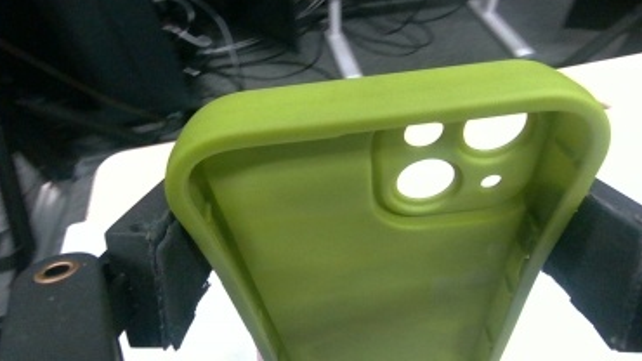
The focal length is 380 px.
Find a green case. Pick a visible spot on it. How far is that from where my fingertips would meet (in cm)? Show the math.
Where the fingertips would meet: pixel (374, 177), depth ≈ 11.4 cm
Green case: pixel (370, 273), depth ≈ 9.3 cm
Ahead = object depth − fingertip depth = 9.3 − 11.4 = -2.1 cm
Right of the fingertips ≈ -0.3 cm
Down from the fingertips ≈ 2.2 cm
Straight-line distance = √(ahead² + right² + down²) = √((-2.1)² + (-0.3)² + 2.2²) = 3.1 cm
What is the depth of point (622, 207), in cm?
7.0
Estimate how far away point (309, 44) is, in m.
1.698
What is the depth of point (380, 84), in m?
0.066
